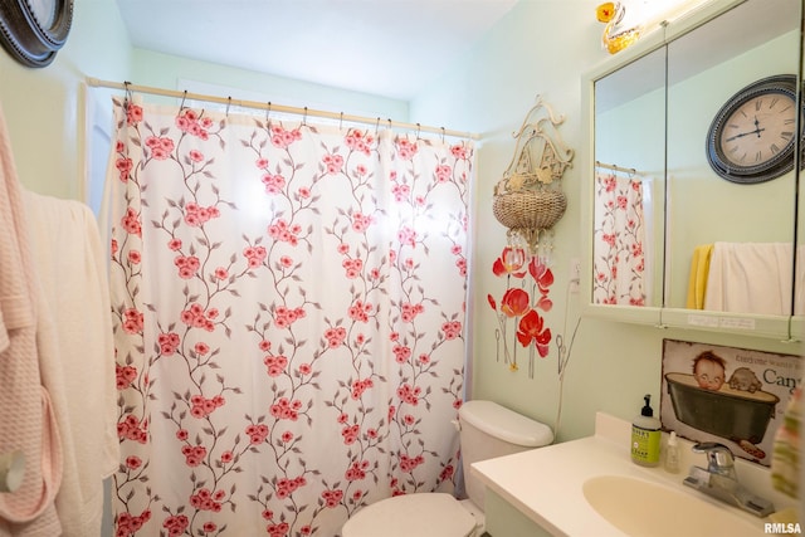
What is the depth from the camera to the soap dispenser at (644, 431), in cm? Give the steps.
Opposite edges: (648, 394), (645, 466)
True size parallel to the image plane ≈ 20.0 cm
Apparent size = √((648 - 645)² + (466 - 394)²) = 72 px
Focal length ≈ 360 px
Depth = focal length × true size / apparent size = 360 × 20.0 / 72 = 100.0 cm
